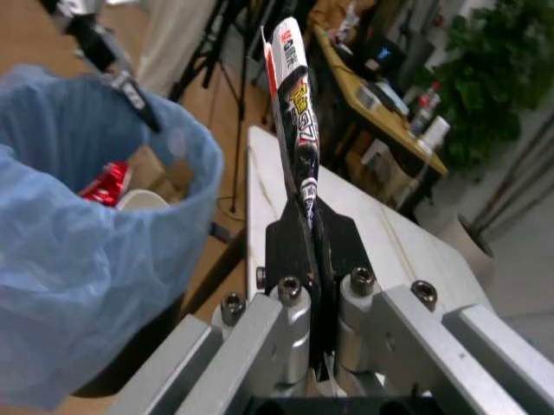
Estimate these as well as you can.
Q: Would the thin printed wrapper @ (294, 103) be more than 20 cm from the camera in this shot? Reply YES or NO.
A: NO
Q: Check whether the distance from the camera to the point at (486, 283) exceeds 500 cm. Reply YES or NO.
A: NO
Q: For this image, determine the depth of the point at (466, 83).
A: about 224.3 cm
